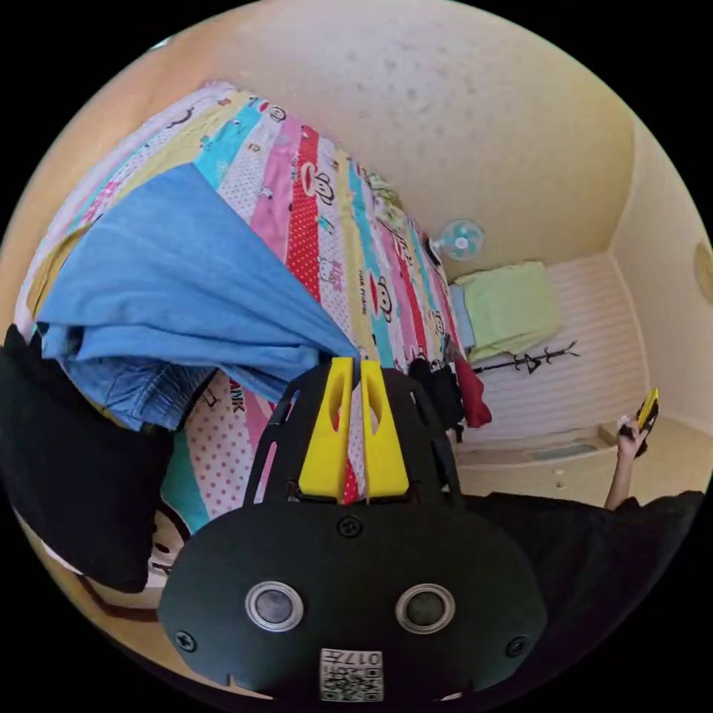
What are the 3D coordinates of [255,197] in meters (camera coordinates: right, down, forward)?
(-0.280, -0.453, 0.418)

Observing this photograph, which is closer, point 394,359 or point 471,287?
point 394,359

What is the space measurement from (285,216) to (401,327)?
623mm

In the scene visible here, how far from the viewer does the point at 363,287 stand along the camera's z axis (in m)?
0.72

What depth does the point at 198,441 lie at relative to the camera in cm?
27.6

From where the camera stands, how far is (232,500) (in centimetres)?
28.5

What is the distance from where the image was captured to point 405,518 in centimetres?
4.7

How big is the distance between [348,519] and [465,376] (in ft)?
3.79

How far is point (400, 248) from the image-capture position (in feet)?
3.59

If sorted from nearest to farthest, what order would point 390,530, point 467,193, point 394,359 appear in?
point 390,530
point 394,359
point 467,193

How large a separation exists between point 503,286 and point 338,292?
8.106ft

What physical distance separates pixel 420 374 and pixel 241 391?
2.155 ft

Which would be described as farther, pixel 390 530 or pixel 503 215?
pixel 503 215

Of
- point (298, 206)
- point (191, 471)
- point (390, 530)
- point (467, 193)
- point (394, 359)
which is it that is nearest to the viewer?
point (390, 530)

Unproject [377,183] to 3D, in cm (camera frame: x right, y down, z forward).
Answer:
(11.4, -109.3, 98.6)

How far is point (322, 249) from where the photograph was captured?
594mm

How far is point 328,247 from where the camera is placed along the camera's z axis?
615 mm

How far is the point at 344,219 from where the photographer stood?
28.29 inches

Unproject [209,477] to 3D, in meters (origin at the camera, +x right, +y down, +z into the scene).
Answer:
(-0.255, 0.192, 0.270)

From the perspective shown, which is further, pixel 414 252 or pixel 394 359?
pixel 414 252

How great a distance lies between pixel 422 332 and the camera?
1.05m

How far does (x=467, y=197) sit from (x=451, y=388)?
58.17 inches

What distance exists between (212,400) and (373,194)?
130.5 cm
